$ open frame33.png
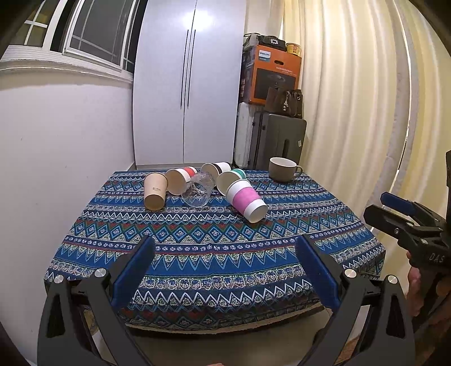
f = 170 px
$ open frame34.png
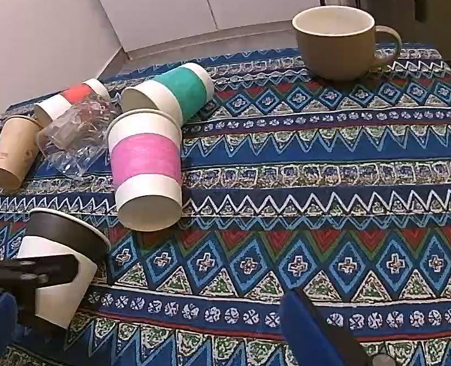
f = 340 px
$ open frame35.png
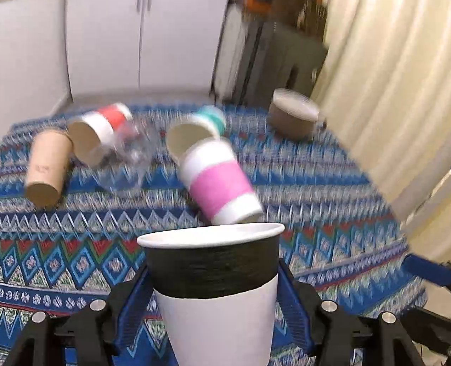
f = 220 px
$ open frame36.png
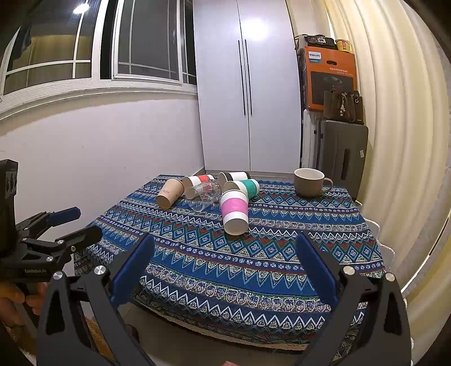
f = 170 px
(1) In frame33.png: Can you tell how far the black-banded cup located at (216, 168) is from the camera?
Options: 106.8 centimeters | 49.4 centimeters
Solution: 49.4 centimeters
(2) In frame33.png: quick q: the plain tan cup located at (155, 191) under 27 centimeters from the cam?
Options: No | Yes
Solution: No
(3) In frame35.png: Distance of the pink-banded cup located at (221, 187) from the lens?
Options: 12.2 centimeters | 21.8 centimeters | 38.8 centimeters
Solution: 21.8 centimeters
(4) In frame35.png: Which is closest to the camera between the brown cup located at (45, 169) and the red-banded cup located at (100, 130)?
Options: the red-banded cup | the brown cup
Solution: the brown cup
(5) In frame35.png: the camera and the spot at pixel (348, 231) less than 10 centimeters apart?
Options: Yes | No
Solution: No
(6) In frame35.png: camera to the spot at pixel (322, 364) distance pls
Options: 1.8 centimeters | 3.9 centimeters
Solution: 3.9 centimeters
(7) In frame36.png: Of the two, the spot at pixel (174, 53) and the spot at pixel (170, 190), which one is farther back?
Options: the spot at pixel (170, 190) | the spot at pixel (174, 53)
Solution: the spot at pixel (174, 53)
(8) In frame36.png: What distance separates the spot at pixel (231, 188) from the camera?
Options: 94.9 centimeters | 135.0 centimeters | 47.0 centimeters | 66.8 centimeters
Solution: 47.0 centimeters
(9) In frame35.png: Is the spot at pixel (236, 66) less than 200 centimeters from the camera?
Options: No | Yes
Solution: Yes
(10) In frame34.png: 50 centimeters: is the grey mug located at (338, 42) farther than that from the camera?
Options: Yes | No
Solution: No
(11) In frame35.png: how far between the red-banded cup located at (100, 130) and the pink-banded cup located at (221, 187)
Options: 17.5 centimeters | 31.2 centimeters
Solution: 17.5 centimeters
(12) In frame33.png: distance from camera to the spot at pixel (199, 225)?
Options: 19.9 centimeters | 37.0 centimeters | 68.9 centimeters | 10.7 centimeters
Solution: 37.0 centimeters
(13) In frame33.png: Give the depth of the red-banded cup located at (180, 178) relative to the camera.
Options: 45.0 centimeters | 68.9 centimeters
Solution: 45.0 centimeters
